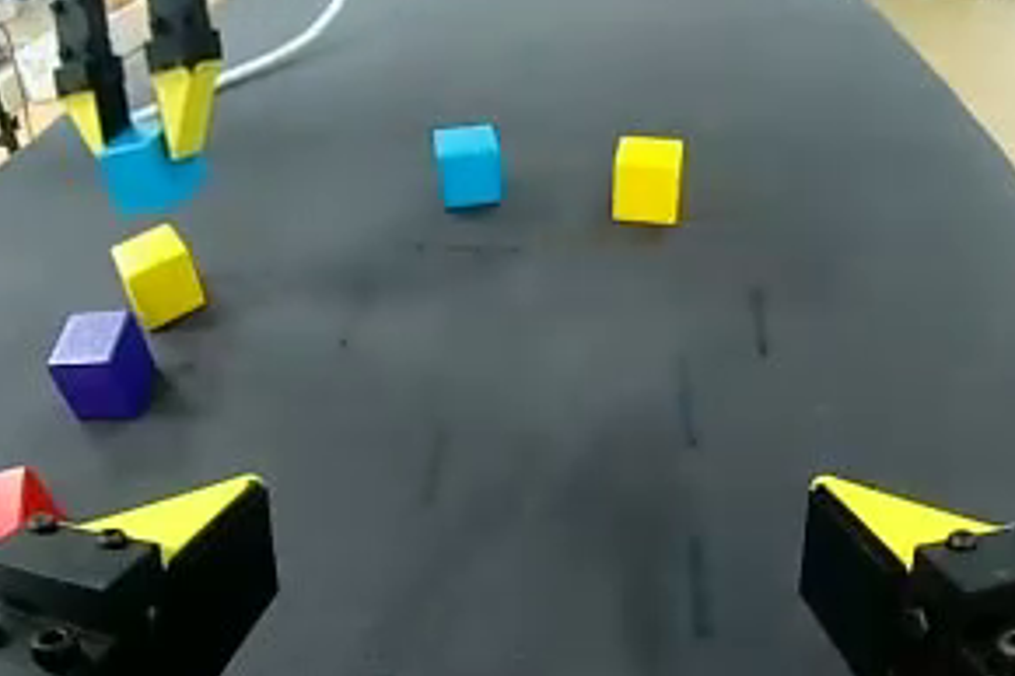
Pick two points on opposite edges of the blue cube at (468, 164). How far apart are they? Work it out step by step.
Actual size ≈ 4.1 cm
Opposite edges: (464, 128), (474, 212)
Size in the image = √((474 − 464)² + (212 − 128)²) = 85 px
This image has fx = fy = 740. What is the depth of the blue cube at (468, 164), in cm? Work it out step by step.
Distance from the camera = focal length × actual size ÷ size in the image = 740 × 4.1 ÷ 85 = 35.7 cm
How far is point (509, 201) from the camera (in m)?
0.366
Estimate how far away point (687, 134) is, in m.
0.425
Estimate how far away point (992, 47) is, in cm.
282.5
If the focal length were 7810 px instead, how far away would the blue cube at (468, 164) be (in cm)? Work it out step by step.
Distance from the camera = focal length × actual size ÷ size in the image = 7810 × 4.1 ÷ 85 = 376.7 cm
